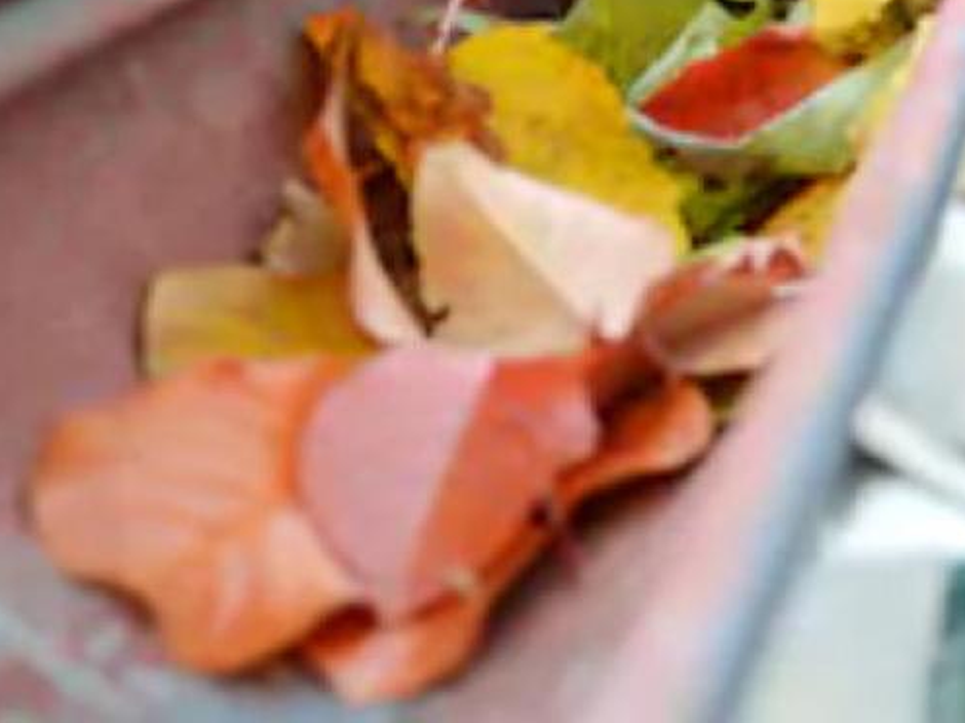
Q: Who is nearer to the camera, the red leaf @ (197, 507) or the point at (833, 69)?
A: The red leaf @ (197, 507)
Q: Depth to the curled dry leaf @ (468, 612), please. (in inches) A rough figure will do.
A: About 31 in
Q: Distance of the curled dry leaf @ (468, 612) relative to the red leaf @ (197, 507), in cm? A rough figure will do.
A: About 6 cm
